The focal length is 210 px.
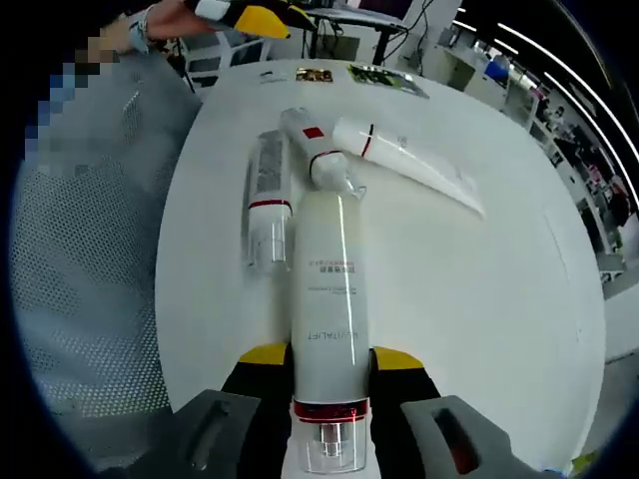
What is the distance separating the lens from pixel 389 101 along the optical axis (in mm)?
270

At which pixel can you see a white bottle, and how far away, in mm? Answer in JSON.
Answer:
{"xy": [329, 299], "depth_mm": 100}

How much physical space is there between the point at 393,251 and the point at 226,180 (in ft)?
0.513

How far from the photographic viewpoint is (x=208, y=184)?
0.526 ft

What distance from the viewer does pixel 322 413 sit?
78 mm

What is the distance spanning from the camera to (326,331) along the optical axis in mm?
94

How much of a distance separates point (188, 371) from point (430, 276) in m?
0.196

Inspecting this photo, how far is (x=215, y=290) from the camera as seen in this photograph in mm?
127

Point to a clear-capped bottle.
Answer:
(266, 205)

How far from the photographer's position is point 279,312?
130 millimetres

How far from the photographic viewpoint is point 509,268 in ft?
0.584

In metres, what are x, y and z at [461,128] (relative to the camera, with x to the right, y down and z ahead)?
(0.237, -0.224, 0.287)

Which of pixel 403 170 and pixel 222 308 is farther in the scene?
pixel 403 170

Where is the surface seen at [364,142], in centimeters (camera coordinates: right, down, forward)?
(2.9, -9.7, 17.1)

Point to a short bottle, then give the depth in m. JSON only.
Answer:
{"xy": [319, 150], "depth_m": 0.156}

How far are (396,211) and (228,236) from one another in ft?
0.459

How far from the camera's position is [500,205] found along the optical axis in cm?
21.8

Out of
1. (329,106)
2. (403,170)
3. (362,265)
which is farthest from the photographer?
(329,106)

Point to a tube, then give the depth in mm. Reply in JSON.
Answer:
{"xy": [409, 169], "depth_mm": 182}

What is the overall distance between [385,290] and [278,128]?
0.200 meters

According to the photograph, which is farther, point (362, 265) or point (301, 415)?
point (362, 265)
